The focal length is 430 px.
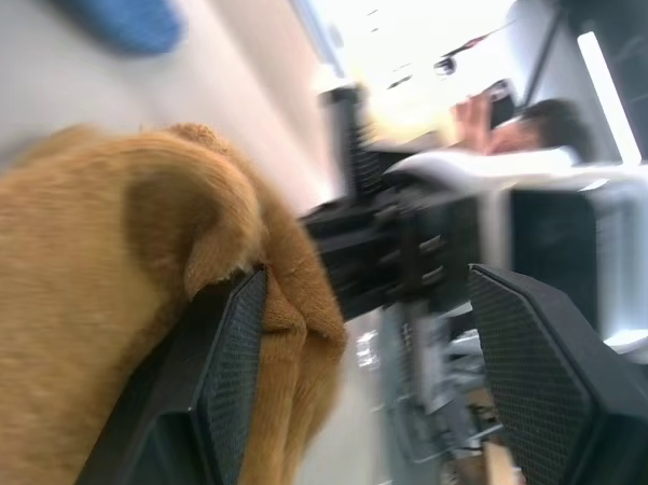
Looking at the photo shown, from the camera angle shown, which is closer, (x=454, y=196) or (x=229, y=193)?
(x=229, y=193)

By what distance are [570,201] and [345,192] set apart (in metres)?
0.074

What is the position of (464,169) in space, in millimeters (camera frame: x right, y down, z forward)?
(44, -23, 134)

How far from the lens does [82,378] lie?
2.59 inches

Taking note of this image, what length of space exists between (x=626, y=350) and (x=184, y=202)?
0.095 metres

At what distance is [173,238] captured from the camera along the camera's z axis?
0.265 feet

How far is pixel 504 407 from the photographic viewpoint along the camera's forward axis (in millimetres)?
83

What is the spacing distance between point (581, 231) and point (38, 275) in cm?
10.7

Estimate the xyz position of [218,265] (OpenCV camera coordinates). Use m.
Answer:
(-0.021, 0.004, 0.084)

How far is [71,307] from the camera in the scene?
0.219 feet

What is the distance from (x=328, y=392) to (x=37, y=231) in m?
0.081

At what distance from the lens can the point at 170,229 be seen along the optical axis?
80 mm

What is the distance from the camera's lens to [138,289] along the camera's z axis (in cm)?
7.6

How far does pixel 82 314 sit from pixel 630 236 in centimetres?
10.3

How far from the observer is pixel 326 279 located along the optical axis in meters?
0.115

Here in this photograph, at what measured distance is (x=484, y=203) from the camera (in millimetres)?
127

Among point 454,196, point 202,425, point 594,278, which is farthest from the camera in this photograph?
point 454,196

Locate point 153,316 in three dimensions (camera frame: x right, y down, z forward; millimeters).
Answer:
(-31, 13, 77)

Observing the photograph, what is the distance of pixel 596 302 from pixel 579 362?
1.42 inches

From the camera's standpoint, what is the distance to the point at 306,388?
0.110 m

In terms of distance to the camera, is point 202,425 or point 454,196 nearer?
point 202,425

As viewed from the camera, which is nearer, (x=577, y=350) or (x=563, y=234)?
(x=577, y=350)

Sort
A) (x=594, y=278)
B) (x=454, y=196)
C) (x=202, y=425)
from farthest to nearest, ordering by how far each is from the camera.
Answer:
1. (x=454, y=196)
2. (x=594, y=278)
3. (x=202, y=425)
